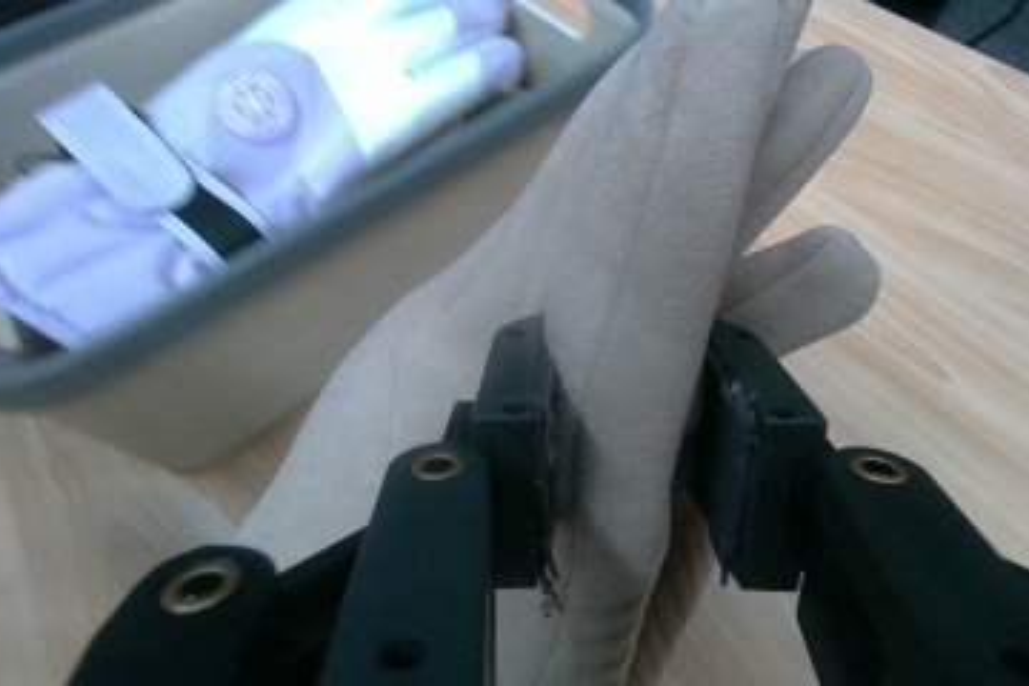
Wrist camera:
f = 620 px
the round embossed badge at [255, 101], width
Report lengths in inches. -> 1.1 in
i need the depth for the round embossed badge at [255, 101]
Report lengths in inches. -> 9.4 in
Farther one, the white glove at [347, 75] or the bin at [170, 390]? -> the white glove
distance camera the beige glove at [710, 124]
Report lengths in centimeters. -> 8.1 cm
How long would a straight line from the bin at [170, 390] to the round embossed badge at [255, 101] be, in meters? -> 0.116 m
